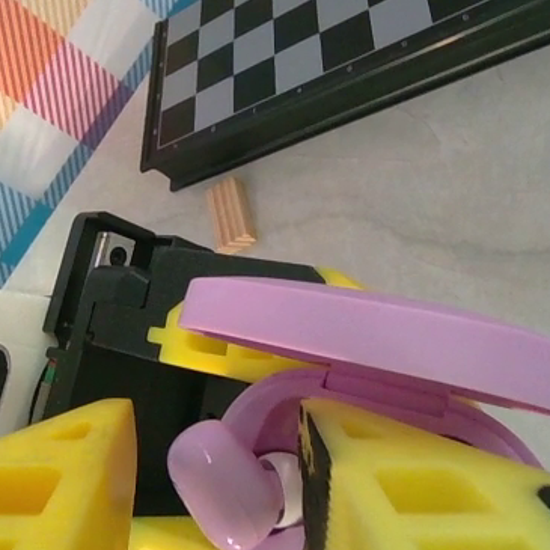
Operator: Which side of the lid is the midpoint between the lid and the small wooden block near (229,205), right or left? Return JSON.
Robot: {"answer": "left"}
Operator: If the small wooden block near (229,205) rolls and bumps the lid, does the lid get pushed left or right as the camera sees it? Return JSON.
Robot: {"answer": "right"}
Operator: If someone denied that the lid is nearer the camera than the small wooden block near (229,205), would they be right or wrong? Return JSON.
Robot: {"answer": "wrong"}
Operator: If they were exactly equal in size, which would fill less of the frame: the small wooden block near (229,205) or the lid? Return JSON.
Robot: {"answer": "the small wooden block"}
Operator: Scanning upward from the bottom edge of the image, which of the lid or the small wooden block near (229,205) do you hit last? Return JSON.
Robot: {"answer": "the small wooden block"}
